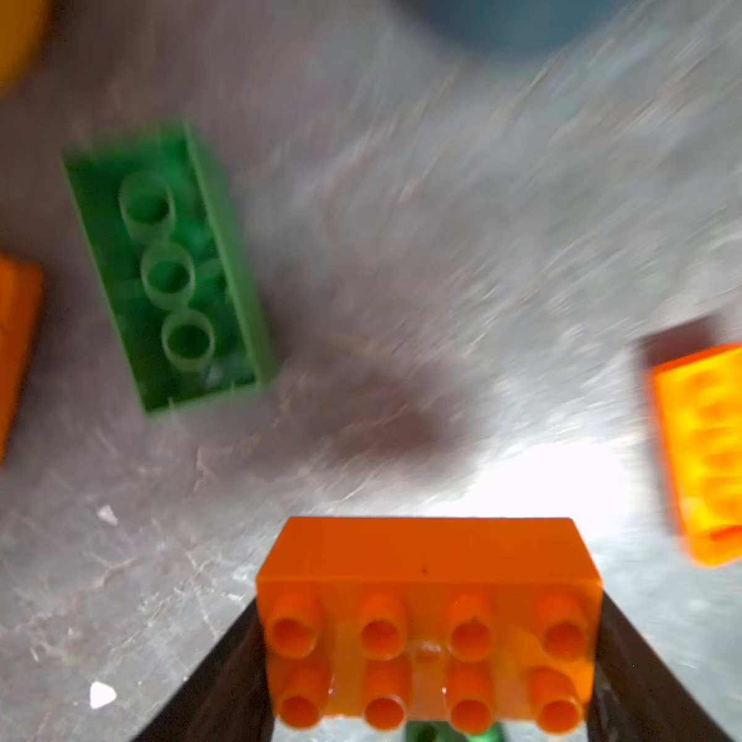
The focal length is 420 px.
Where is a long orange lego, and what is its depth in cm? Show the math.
Position in the image: (426, 577)
Opposite edges: (262, 625), (598, 627)
Size in the image = sqrt((598 - 262)^2 + (627 - 625)^2) = 336 px
Actual size ≈ 5.9 cm
Depth = focal length * actual size / size in the image = 420 * 5.9 / 336 = 7.4 cm
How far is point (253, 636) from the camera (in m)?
0.08
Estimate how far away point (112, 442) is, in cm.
13.1
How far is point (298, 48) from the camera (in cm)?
12.3
